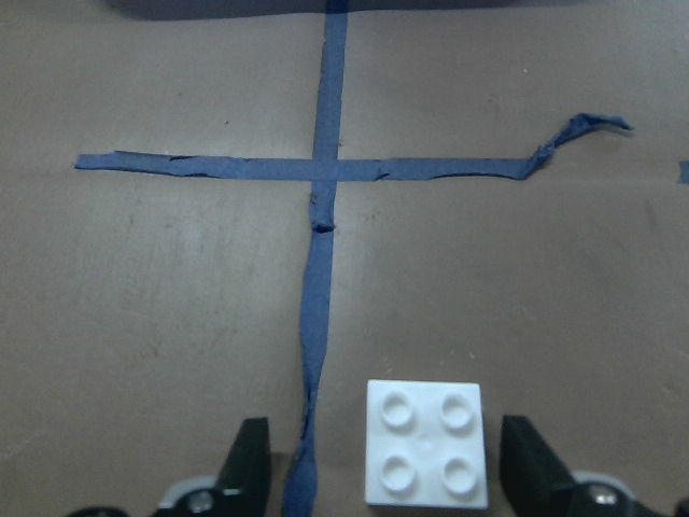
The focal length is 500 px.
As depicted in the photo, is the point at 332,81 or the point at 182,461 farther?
the point at 332,81

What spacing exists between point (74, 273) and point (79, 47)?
0.119 m

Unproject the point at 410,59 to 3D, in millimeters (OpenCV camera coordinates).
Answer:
(28, -87, 220)

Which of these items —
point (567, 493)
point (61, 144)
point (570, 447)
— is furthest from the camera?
point (61, 144)

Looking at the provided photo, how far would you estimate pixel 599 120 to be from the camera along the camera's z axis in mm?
200

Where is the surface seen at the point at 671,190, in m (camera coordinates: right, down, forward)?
(0.121, -0.026, 0.186)

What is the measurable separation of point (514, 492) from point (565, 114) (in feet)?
0.476

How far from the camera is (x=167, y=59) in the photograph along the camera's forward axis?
0.228m

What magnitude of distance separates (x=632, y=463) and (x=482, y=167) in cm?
11.2

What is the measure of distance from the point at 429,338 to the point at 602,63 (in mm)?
144

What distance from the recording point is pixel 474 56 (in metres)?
0.219

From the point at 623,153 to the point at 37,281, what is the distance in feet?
0.747

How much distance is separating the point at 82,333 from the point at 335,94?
13.6 cm

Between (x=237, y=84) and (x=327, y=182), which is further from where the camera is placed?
(x=237, y=84)

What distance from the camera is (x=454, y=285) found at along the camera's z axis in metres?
0.175

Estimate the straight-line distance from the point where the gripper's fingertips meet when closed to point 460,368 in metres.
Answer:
0.033

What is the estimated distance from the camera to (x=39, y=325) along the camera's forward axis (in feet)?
0.583

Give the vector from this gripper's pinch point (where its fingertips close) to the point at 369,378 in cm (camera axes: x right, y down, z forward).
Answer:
(-0.4, -1.8, 0.3)

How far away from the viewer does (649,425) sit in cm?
15.3

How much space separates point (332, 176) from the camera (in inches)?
7.74

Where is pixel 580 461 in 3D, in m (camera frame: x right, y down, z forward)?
(0.070, 0.061, 0.150)

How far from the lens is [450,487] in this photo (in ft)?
0.425

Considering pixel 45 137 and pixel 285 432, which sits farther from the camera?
pixel 45 137

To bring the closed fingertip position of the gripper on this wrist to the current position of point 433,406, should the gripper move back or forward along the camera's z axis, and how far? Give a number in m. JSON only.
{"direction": "back", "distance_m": 0.020}

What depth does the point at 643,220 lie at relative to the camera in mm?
181

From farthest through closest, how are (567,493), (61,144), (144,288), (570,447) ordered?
(61,144) → (144,288) → (570,447) → (567,493)

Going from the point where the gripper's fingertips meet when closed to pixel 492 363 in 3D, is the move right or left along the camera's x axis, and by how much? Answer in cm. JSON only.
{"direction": "right", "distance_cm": 3.6}
